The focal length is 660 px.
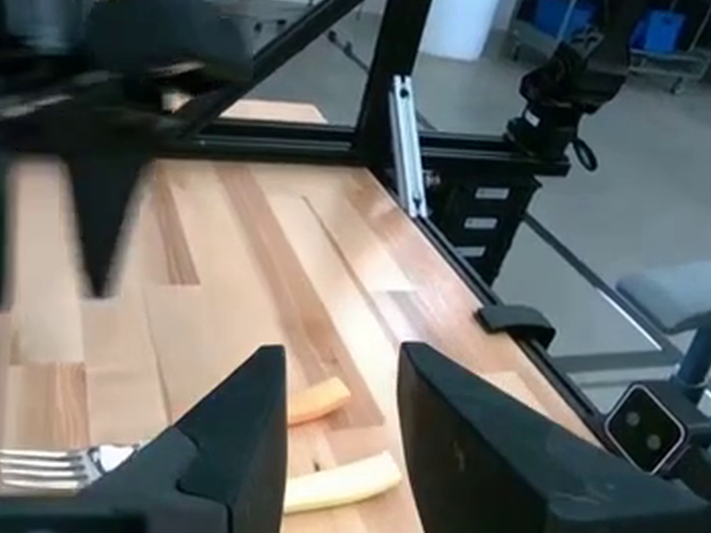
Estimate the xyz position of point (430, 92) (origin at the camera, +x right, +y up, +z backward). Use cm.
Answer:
(44.2, 105.4, -402.4)

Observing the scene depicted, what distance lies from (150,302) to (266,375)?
38.8 centimetres

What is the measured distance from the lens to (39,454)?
328 millimetres

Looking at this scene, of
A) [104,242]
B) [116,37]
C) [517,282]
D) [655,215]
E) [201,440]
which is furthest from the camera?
[655,215]

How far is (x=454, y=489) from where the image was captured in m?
0.08

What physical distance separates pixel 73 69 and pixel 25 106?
0.03 metres

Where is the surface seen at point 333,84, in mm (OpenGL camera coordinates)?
(-128, 983, -3536)

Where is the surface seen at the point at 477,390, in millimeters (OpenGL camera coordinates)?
(16, -16, -88)

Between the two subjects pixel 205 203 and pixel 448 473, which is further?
pixel 205 203

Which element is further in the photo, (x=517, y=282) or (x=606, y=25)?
(x=517, y=282)

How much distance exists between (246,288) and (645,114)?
5200 millimetres

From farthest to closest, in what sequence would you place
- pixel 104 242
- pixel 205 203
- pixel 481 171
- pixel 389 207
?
pixel 481 171, pixel 389 207, pixel 205 203, pixel 104 242

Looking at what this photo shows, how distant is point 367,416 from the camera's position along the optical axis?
0.42m

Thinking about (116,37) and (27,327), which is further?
(27,327)

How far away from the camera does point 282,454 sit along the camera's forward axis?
89mm

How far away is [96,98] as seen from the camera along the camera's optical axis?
0.22 meters

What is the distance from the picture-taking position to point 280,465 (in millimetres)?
87

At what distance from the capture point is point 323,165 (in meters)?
0.73

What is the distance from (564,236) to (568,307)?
0.59 meters

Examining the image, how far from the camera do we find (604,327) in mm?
2354

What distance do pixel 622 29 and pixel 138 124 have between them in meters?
0.65

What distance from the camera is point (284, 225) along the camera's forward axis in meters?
0.60

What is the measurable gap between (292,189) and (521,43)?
499.3 cm
